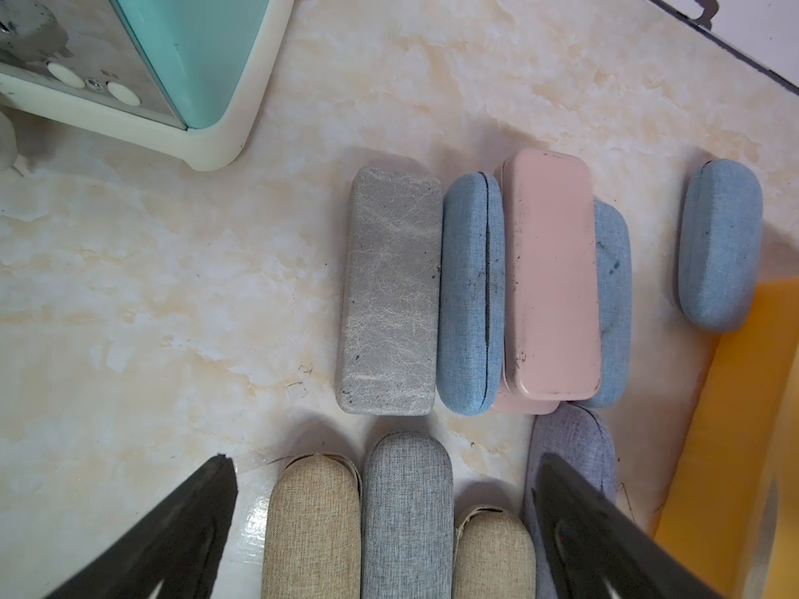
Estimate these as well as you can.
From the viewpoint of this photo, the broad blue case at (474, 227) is 9 in away.
